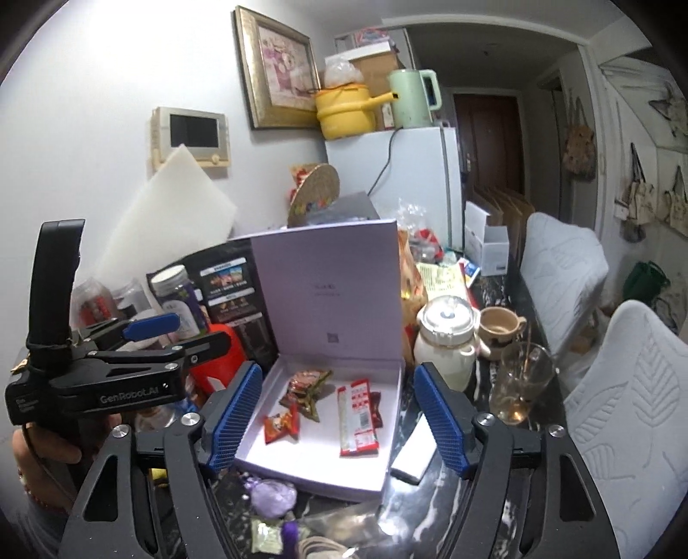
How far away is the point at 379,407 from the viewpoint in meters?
0.398

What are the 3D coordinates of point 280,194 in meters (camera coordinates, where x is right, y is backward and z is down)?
(-0.200, -0.845, -0.337)

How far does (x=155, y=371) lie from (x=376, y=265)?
0.970 feet

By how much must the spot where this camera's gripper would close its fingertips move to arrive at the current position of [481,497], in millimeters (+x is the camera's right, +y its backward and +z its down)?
(36, 84, 16)

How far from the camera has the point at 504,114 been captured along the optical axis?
2398mm

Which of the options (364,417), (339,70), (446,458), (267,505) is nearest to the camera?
(446,458)

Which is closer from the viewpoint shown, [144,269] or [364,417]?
[364,417]

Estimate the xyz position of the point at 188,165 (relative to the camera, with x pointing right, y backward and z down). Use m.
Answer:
(-0.337, -0.475, -0.287)

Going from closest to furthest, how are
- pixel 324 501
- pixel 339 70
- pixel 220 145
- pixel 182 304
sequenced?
1. pixel 324 501
2. pixel 182 304
3. pixel 220 145
4. pixel 339 70

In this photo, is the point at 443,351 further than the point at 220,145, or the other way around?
the point at 220,145

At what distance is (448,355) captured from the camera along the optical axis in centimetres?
33.4

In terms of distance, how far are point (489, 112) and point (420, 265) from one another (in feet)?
11.445

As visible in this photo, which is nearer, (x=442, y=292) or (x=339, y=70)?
(x=442, y=292)

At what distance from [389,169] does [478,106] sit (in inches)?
122.10

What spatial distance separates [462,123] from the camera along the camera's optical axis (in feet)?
9.072

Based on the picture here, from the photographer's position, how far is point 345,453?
328 millimetres

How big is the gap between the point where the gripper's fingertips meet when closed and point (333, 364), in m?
0.331

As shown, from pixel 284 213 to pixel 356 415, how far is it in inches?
28.27

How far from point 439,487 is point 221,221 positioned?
2.236 feet

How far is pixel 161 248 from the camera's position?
446 millimetres

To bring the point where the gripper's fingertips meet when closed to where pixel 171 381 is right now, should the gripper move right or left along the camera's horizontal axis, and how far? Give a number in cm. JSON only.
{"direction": "left", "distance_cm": 8.5}

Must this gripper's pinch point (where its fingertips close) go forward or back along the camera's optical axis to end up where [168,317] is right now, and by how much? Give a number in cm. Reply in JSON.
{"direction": "forward", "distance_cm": 8.2}

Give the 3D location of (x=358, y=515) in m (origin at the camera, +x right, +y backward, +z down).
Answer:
(0.022, -0.219, 0.249)

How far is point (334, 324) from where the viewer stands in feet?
1.354

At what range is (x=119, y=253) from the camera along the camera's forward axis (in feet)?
1.198

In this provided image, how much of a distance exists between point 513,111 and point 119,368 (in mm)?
4103

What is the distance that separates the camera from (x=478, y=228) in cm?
70.1
